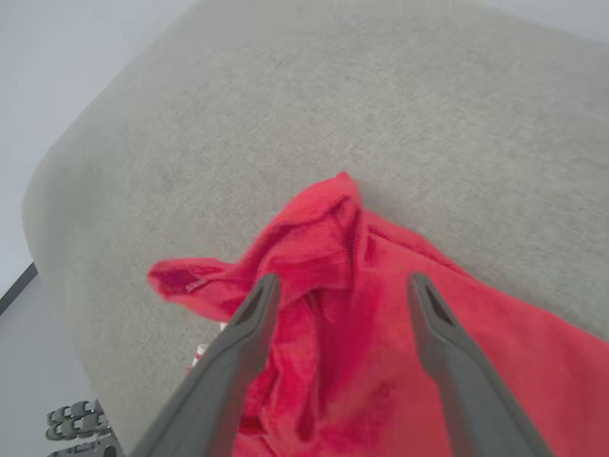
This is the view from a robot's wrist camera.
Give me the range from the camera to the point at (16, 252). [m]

0.795

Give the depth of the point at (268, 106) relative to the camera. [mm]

288

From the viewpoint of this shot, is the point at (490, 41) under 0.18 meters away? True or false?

False

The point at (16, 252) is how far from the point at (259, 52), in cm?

82.5

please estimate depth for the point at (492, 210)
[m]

0.174

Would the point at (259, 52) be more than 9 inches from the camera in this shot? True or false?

True

